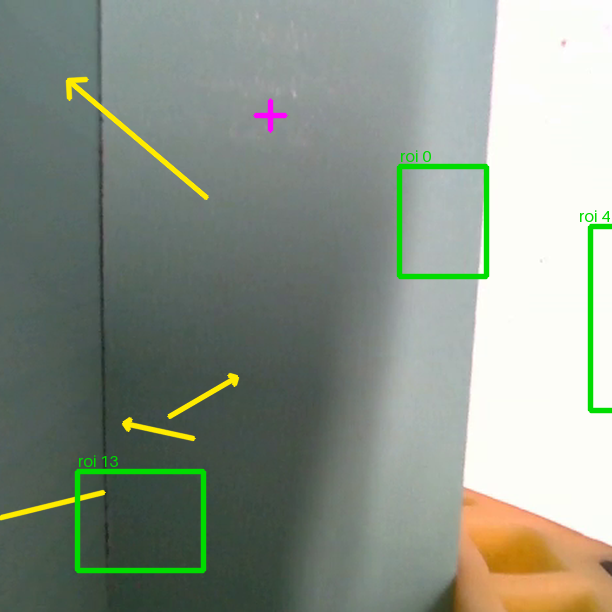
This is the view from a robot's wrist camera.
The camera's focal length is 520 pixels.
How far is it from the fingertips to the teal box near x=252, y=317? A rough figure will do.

0.05 metres.

